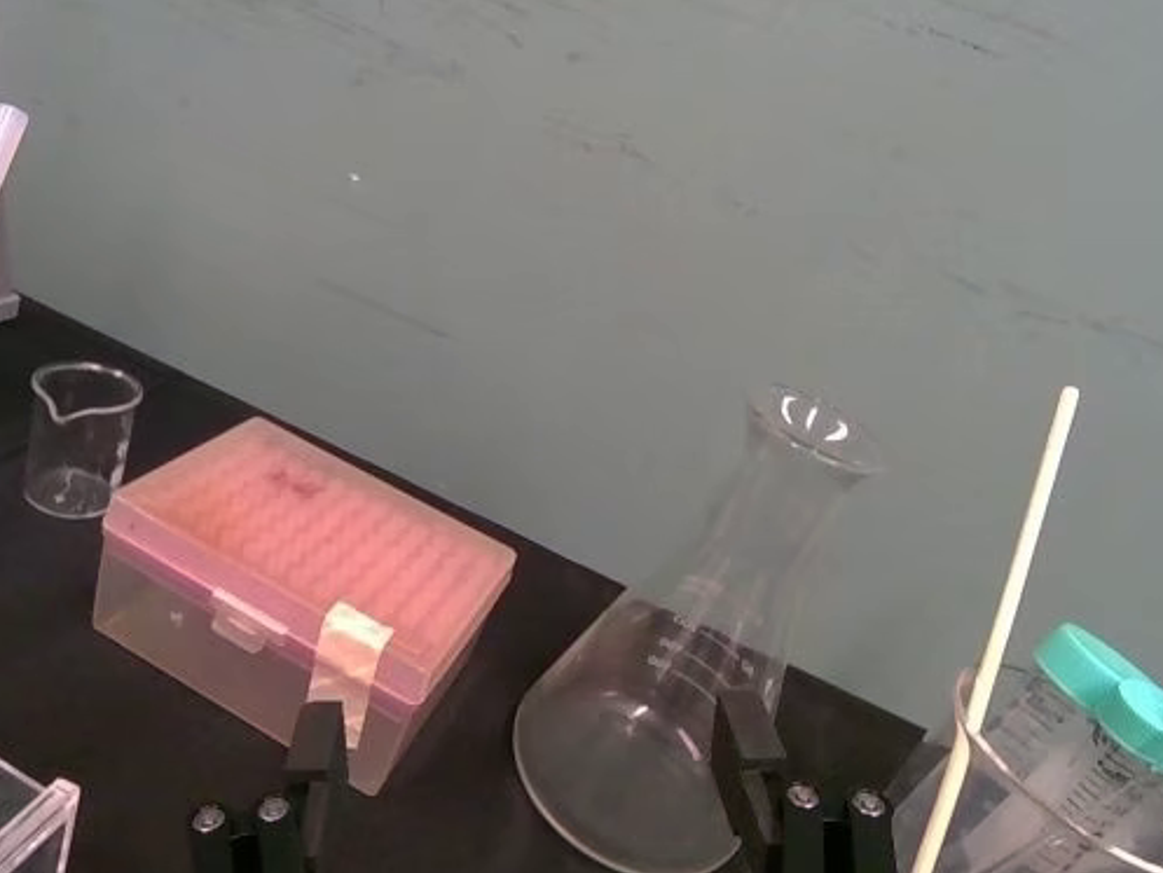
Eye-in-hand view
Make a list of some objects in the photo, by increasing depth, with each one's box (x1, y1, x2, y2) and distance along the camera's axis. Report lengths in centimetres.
1. pink pipette tip box: [94, 419, 515, 791]; 27.2 cm
2. small glass beaker: [23, 360, 143, 520]; 32.7 cm

